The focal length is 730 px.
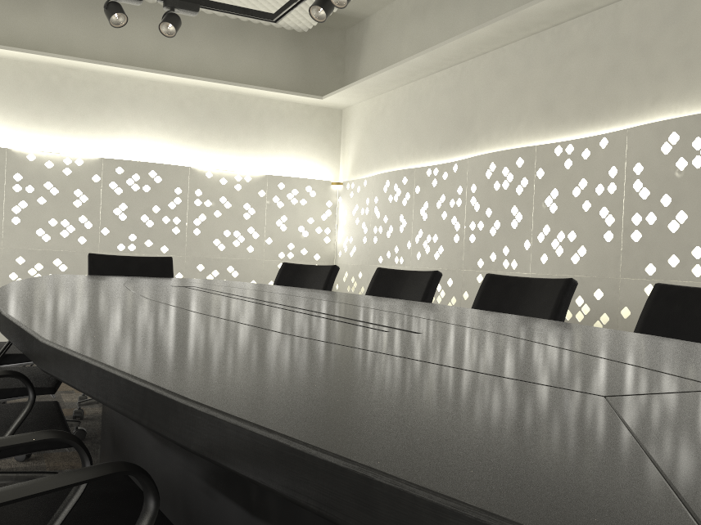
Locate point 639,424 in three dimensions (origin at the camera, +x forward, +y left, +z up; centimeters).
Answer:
(56, -22, -13)

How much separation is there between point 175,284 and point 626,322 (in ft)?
6.18

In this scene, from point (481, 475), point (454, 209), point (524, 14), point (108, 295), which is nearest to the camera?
point (481, 475)

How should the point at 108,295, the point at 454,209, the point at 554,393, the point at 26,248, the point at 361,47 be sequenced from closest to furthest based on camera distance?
the point at 554,393 < the point at 108,295 < the point at 454,209 < the point at 26,248 < the point at 361,47

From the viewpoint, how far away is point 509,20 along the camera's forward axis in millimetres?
3636

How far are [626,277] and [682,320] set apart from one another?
4.81 ft

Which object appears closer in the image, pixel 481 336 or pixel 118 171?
pixel 481 336

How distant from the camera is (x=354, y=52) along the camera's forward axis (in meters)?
5.81

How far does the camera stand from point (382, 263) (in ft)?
16.8

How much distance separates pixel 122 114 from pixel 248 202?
1083 mm

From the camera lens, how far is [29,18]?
4.94m

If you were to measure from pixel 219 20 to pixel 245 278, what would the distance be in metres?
1.96

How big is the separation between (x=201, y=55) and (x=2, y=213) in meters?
1.82

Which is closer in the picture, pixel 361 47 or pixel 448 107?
pixel 448 107

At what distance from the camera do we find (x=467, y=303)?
4151 mm

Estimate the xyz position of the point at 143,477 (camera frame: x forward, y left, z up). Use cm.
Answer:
(71, 20, -21)

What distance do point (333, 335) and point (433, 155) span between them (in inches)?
145

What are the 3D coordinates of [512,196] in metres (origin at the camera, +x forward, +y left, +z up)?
(3.81, -0.85, 0.35)

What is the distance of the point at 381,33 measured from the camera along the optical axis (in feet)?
17.7

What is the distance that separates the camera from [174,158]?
5.38 meters

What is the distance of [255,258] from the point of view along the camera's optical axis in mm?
5516

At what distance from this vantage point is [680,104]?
117 inches

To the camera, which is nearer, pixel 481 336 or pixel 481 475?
pixel 481 475
